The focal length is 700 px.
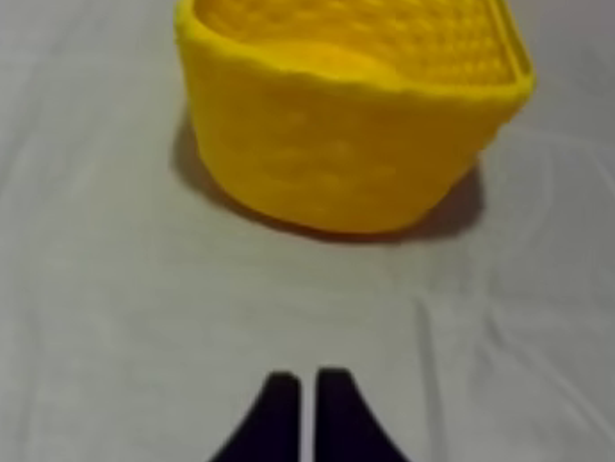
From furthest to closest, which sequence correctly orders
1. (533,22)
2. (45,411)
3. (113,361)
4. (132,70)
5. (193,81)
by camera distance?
(533,22)
(132,70)
(193,81)
(113,361)
(45,411)

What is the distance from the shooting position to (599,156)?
47.6 centimetres

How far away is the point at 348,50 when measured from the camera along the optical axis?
0.494 metres

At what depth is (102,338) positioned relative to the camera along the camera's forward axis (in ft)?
0.978

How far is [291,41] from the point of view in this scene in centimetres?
48.8

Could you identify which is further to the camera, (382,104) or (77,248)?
(77,248)

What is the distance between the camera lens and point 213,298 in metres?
0.325

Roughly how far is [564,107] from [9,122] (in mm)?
401

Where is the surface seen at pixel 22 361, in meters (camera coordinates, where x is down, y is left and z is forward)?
(0.055, 0.125, 0.281)

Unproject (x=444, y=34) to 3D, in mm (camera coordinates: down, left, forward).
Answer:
(-134, -92, 452)

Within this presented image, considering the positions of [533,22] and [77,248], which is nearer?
[77,248]

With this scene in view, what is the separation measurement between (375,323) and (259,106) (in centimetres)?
11.7

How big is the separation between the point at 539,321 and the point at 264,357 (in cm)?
14.9

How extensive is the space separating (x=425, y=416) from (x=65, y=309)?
171mm

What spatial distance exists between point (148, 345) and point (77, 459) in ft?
0.210

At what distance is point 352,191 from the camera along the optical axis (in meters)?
0.341

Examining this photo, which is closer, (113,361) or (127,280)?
(113,361)

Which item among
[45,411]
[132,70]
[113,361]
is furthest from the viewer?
[132,70]

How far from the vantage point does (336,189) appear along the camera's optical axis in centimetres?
33.9

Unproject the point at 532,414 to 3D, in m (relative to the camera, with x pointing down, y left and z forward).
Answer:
(0.086, -0.106, 0.308)

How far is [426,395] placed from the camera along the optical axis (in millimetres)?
307

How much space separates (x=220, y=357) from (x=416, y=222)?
0.144m

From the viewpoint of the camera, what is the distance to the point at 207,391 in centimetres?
28.9
